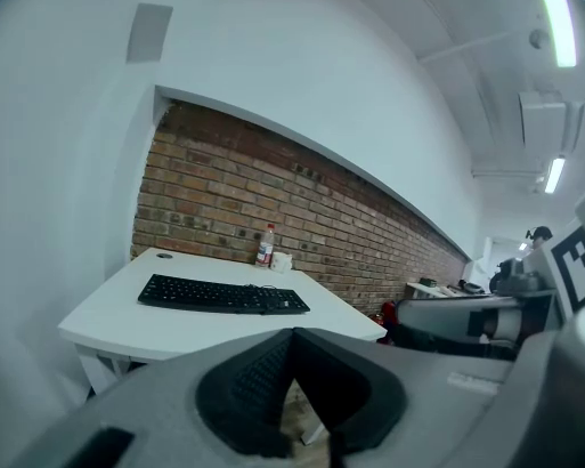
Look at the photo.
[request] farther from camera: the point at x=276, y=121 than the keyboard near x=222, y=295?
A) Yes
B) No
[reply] A
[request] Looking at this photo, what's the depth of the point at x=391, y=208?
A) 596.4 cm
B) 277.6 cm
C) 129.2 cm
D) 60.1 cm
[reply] C
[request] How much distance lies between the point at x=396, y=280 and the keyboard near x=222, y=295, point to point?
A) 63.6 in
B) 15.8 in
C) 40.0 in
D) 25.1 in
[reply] A
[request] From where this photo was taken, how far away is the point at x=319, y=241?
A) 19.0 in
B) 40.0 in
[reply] B
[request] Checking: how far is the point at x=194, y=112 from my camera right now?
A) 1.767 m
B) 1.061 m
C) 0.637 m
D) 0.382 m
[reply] C
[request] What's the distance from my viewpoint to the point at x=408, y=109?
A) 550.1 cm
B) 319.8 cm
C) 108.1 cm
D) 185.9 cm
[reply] C
